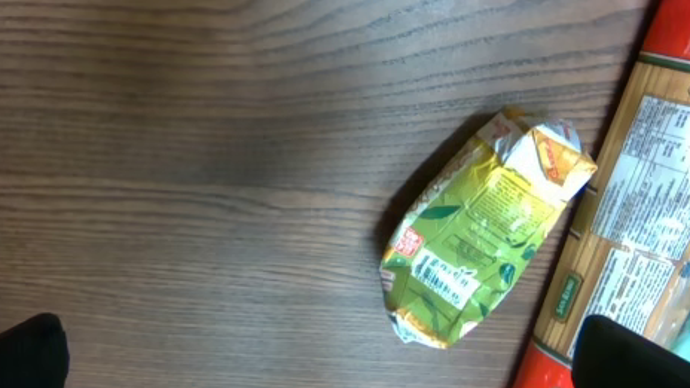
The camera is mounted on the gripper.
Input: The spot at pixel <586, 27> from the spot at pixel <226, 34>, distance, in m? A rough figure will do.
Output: 0.19 m.
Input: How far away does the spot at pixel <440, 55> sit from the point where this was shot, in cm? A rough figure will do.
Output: 26 cm.
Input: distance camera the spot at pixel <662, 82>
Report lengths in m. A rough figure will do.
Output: 0.25 m.
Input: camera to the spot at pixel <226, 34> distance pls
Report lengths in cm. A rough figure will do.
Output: 25 cm.
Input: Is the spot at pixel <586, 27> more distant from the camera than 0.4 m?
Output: No.
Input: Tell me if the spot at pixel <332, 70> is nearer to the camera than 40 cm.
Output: Yes.
